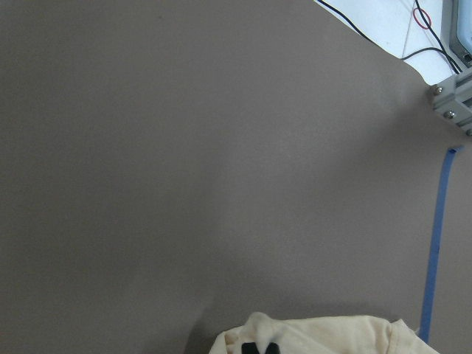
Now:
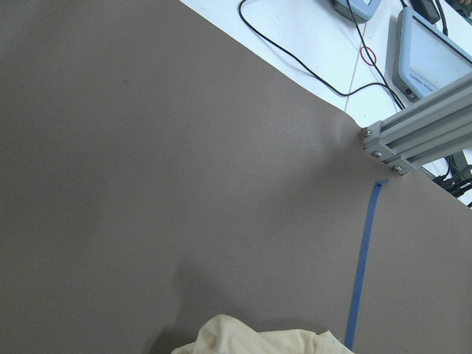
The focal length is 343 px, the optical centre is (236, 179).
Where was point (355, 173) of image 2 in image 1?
[424, 137]
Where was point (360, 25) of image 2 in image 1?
out of view
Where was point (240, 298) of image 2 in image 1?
[297, 275]
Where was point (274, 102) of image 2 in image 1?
[330, 51]
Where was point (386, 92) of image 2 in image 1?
[442, 58]
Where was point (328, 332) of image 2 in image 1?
[401, 321]
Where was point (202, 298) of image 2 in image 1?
[252, 273]
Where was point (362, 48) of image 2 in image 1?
[415, 9]
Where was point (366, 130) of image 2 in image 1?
[437, 87]
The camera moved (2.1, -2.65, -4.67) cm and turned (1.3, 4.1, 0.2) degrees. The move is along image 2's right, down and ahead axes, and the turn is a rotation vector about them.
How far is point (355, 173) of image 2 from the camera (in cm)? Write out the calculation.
In image 1: (424, 137)
Lens distortion: small
Corrected for the turn = (424, 137) rotated by (-1.3, -4.1, -0.2) degrees = (393, 146)
Shift in x = 393 − 355 = 38 px
Pixels from centre = 393 − 236 = 157 px
Depth = (focal length × move right − pixels from centre × move ahead) / shift = (343 × 2.1 − 157 × (-4.67)) / 38 = (720.3 − (-733.19)) / 38 = 1453.49 / 38 = 38.2 cm
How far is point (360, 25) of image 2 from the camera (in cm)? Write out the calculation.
In image 1: out of view, so can't triangulate
Depth by eye ≈ 67.6 cm
